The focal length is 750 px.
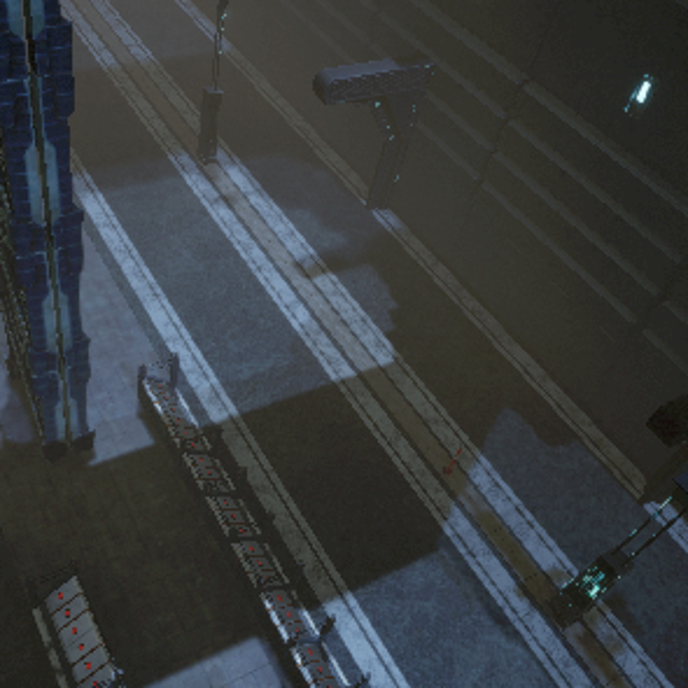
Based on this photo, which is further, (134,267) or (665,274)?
(134,267)

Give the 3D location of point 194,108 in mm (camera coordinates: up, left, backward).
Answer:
(8417, 5532, -27146)

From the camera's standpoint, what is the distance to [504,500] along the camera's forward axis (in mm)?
18190

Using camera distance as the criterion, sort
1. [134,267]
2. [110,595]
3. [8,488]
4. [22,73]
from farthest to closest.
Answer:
1. [134,267]
2. [8,488]
3. [110,595]
4. [22,73]

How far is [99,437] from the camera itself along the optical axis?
16.7 m

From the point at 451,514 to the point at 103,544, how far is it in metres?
7.93

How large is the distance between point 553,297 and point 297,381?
23.6 feet

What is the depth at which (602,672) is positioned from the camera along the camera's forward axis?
15.7m

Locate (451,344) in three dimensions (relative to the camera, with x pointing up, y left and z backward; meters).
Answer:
(-0.09, -2.85, -21.52)

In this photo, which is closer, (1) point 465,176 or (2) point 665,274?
(2) point 665,274

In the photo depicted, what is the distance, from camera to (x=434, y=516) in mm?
17403

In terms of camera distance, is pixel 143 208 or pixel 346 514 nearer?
pixel 346 514

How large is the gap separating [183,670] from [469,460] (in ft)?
28.4

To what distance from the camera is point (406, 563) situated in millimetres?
16386

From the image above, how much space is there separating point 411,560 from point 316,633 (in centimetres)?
285

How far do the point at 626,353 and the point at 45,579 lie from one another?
14480 millimetres

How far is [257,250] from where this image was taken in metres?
22.5

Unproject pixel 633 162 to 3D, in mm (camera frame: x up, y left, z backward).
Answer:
(3949, -6269, -18058)

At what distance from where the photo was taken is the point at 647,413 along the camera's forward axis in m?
19.4

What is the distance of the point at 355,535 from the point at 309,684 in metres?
3.90

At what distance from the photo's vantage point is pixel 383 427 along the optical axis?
18.9 m

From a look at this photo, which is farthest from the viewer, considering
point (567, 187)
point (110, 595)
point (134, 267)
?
point (134, 267)

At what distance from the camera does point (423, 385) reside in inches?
794
